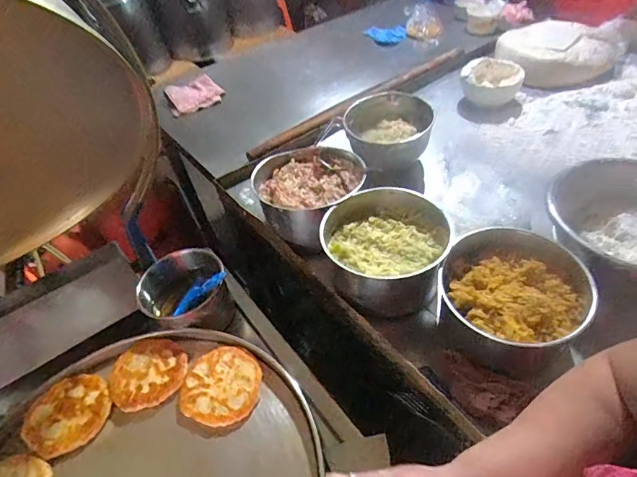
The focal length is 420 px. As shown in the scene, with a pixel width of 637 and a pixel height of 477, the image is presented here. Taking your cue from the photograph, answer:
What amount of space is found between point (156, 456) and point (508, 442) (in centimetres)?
51.1

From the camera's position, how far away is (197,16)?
2274 millimetres

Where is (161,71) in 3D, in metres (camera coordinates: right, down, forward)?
(-0.894, -0.960, 2.458)

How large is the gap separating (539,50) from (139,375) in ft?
4.224

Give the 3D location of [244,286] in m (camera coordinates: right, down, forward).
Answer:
(-0.157, 0.103, 0.909)

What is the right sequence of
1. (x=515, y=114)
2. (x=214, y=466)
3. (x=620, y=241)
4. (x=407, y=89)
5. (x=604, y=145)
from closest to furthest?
(x=214, y=466), (x=620, y=241), (x=604, y=145), (x=515, y=114), (x=407, y=89)

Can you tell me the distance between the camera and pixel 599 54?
3.904 ft

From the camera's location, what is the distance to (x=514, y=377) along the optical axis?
59.6 cm

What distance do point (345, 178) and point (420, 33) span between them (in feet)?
2.993

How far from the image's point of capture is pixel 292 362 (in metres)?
0.770

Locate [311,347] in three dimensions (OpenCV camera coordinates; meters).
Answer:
(-0.011, 0.193, 0.739)

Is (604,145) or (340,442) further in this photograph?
(604,145)

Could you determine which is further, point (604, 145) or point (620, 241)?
point (604, 145)

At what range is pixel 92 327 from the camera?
1.868m

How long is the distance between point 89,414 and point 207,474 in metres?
0.218

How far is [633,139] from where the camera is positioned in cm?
94.9

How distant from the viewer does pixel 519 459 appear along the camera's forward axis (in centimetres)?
34.4

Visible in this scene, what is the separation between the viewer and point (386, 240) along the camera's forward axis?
0.719m

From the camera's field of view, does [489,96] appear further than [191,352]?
Yes

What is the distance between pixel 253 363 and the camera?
0.707 metres

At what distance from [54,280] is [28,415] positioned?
1.177ft

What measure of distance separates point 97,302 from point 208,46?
1.521 m

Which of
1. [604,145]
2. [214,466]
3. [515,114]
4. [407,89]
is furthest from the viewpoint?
[407,89]
